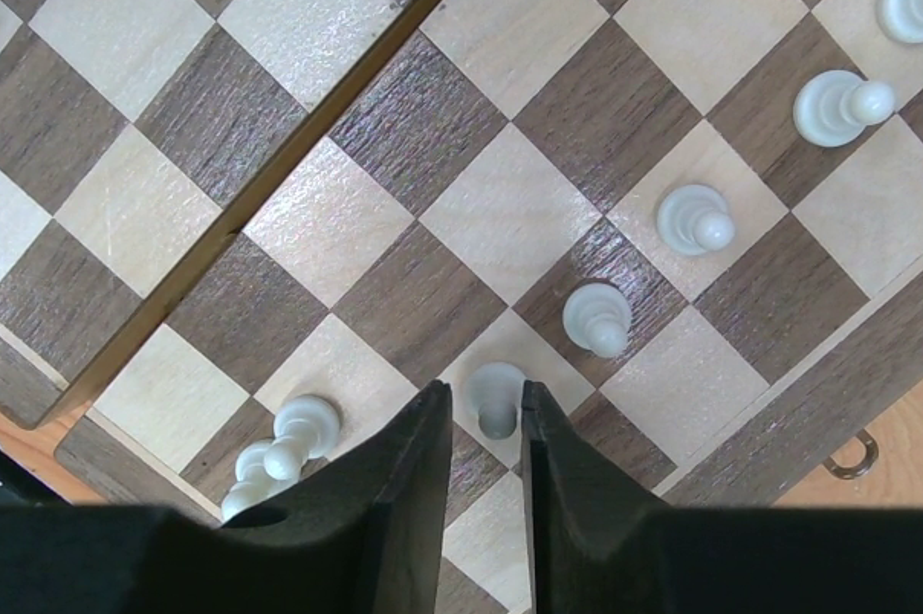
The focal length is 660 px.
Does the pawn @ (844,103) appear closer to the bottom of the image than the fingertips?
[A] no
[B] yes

A

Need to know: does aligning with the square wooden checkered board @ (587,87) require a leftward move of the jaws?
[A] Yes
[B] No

B

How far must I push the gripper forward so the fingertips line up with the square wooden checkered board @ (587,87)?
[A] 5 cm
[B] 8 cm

A

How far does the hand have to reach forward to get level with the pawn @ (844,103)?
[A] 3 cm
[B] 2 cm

A

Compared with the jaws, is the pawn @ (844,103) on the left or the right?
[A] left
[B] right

B

